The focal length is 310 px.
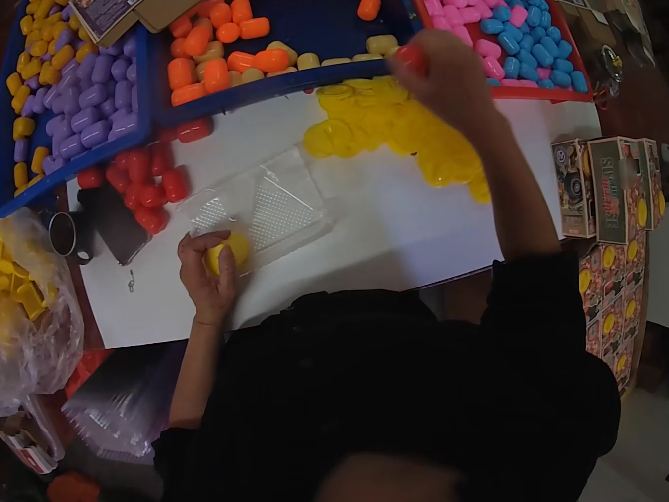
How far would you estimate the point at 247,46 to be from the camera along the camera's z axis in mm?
365

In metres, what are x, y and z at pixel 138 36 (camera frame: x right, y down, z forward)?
(-0.271, -0.288, 0.274)

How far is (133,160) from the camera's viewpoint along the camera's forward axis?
0.33 meters

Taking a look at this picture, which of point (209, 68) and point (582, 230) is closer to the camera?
point (209, 68)

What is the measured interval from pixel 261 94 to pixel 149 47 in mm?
177

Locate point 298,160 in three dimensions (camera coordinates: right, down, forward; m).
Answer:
(-0.049, -0.123, 0.403)

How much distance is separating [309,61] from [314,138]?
112 mm

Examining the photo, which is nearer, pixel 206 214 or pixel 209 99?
pixel 209 99

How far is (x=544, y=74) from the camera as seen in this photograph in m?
0.40

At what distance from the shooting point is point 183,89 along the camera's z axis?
31.3 cm

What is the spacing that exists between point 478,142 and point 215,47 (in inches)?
14.42

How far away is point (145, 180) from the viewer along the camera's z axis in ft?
1.15

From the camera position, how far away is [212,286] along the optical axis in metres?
0.34

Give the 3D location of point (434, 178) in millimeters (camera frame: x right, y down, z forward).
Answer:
(148, -107, 428)

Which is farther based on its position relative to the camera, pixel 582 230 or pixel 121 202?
pixel 582 230

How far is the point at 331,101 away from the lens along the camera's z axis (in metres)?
0.38

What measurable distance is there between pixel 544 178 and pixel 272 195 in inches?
19.34

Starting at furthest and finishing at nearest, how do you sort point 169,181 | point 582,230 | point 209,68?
point 582,230 > point 169,181 > point 209,68

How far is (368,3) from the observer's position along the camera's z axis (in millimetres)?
353

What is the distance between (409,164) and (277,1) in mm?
341

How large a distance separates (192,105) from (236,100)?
61 mm

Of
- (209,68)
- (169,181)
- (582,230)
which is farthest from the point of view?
(582,230)

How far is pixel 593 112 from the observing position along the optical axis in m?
0.45
